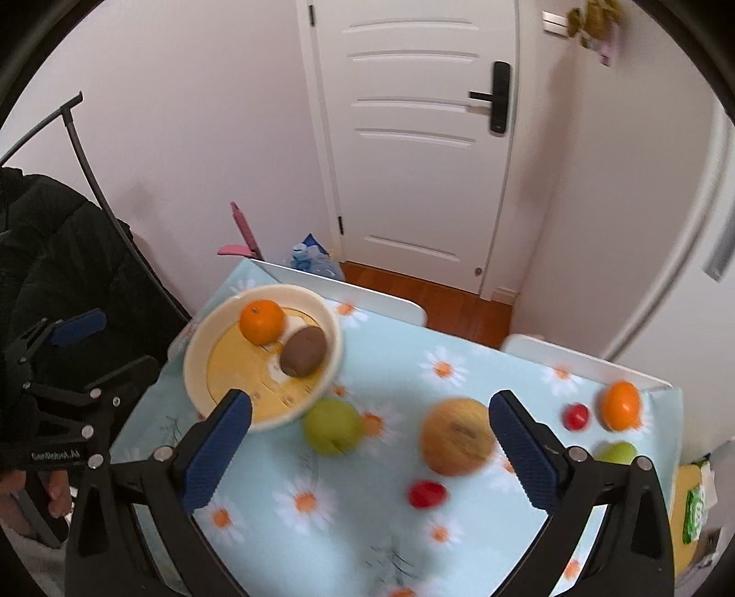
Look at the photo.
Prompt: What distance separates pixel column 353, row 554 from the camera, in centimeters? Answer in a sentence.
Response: From where the picture was taken, pixel column 353, row 554 is about 18.2 centimeters away.

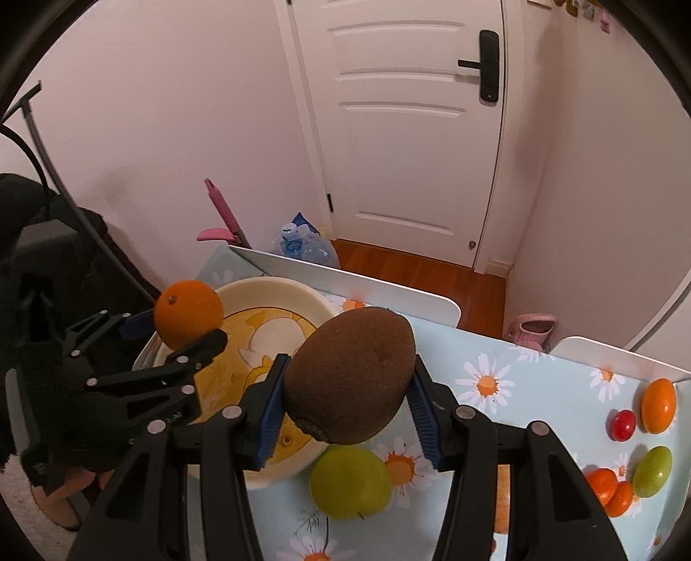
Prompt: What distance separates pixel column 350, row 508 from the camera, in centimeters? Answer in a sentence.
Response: From where the picture was taken, pixel column 350, row 508 is about 12.0 centimeters away.

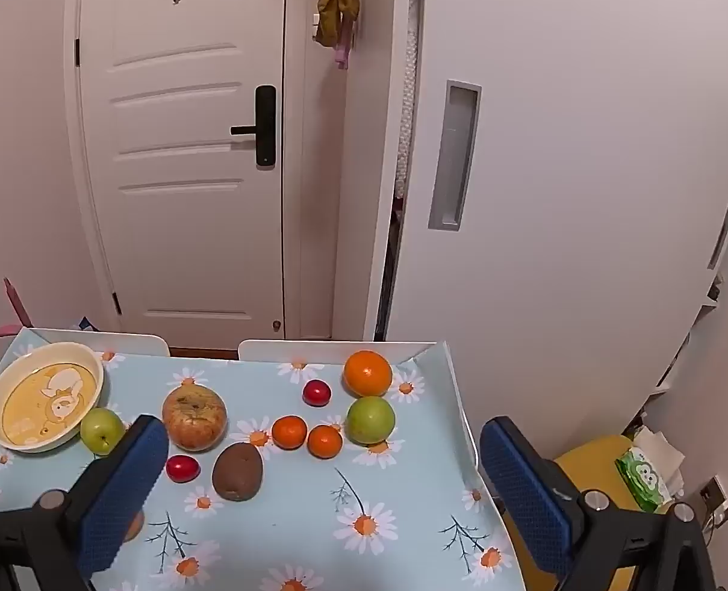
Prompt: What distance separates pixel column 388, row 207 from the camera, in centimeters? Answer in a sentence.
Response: From where the picture was taken, pixel column 388, row 207 is about 46.5 centimeters away.

